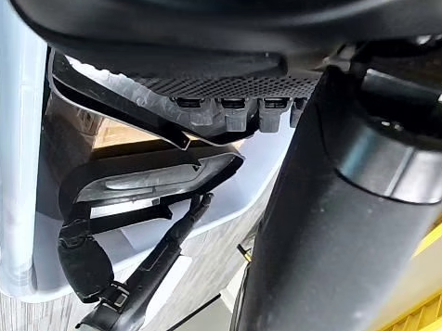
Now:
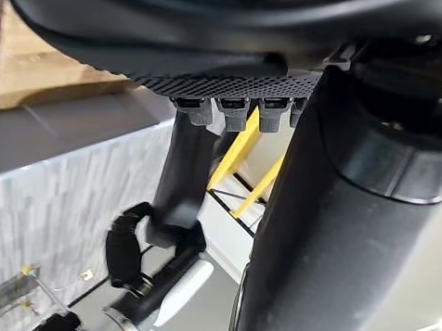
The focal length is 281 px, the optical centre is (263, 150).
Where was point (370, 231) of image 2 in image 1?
on the gripper
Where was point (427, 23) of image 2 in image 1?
on the gripper
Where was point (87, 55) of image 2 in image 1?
on the gripper
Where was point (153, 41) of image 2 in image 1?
on the gripper
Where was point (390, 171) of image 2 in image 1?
on the gripper
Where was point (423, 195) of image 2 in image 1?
on the gripper
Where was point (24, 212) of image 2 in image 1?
hidden
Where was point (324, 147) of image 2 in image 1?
on the gripper
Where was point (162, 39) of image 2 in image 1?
on the gripper
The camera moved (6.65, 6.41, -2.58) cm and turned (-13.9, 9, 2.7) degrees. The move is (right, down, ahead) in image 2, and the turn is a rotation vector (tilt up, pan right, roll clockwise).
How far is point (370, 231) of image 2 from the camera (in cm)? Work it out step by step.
Same point in image 1: it moves with the camera, so can't triangulate
Estimated depth ≈ 6.5 cm
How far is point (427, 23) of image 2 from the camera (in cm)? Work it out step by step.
Same point in image 1: it moves with the camera, so can't triangulate
Estimated depth ≈ 5.0 cm
